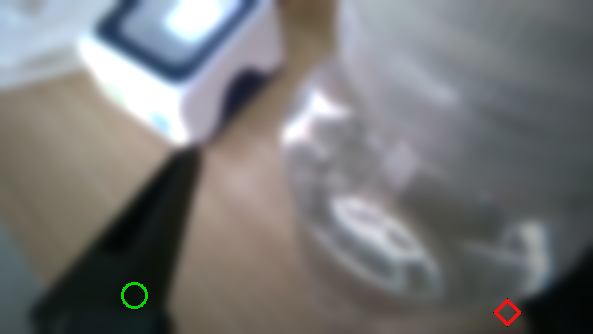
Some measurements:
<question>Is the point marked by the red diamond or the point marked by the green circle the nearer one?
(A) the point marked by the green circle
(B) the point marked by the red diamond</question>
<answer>A</answer>
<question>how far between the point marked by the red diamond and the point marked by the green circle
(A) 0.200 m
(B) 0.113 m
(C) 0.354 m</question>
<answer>A</answer>
